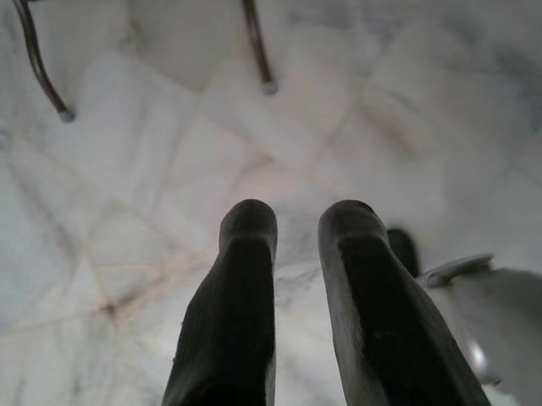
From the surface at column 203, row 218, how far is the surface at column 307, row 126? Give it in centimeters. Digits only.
25.0
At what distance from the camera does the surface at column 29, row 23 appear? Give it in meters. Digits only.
0.615
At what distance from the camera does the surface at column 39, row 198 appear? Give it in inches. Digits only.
28.1
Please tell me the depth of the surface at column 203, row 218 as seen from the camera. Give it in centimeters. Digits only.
63.6
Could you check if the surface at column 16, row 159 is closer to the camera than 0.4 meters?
no
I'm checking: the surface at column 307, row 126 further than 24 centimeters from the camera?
yes
